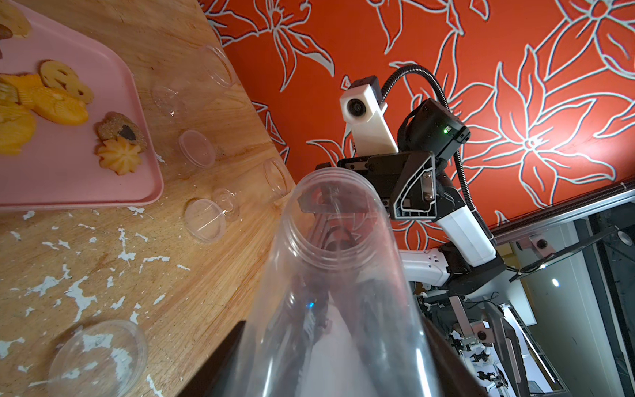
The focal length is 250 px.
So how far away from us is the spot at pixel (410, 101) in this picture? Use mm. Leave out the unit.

684

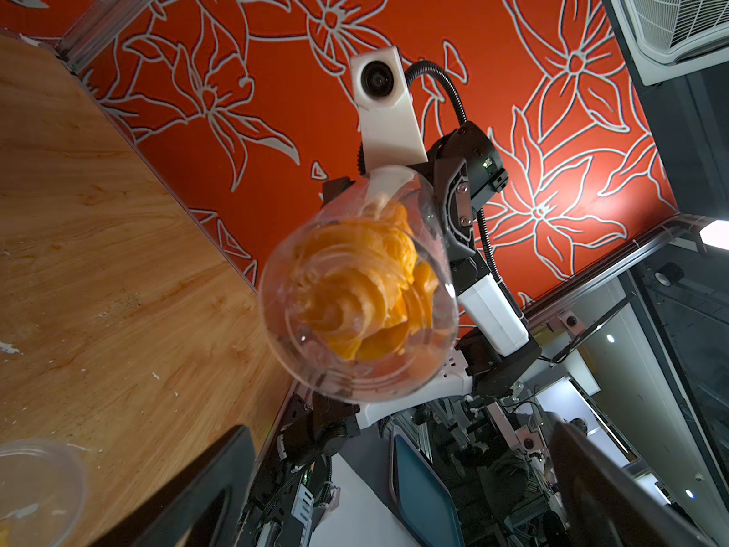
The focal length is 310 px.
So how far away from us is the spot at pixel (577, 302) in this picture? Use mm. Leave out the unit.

725

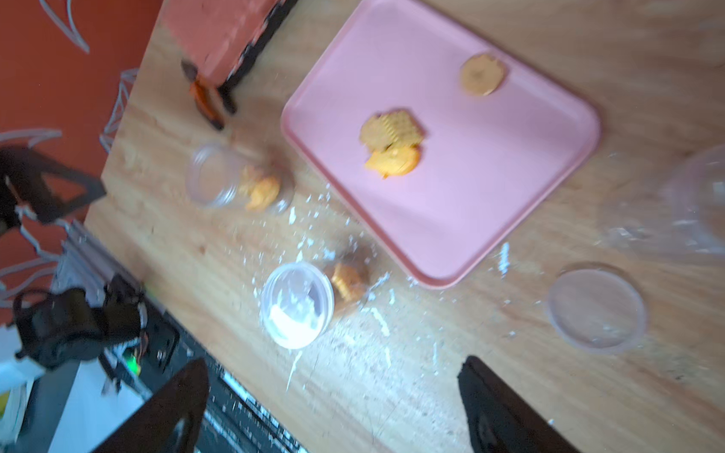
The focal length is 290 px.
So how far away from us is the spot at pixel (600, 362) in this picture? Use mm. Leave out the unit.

276

